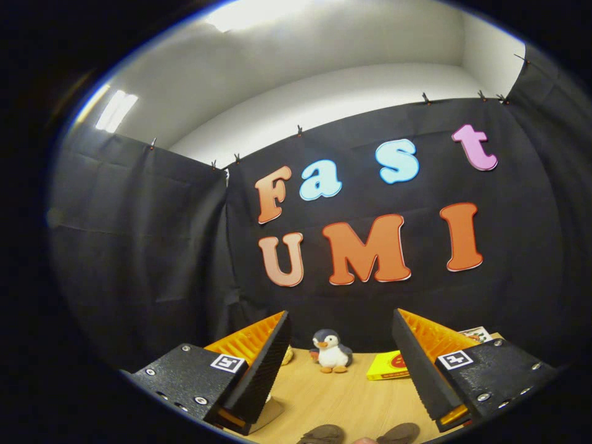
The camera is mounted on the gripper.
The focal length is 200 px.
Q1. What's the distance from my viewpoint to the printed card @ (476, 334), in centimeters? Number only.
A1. 37.3

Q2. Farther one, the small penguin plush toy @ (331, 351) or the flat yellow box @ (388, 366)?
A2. small penguin plush toy

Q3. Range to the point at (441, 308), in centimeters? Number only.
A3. 57.5

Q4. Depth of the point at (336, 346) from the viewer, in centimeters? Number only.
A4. 59.7

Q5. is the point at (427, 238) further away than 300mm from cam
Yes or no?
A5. yes

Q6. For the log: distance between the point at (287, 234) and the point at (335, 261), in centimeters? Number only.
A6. 32.2

